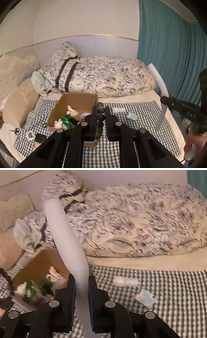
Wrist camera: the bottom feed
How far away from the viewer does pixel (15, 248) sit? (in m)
0.763
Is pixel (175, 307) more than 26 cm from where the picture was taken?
yes
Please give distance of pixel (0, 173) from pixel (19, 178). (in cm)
33.3
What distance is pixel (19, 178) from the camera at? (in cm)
139.1
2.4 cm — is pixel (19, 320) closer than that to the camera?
no
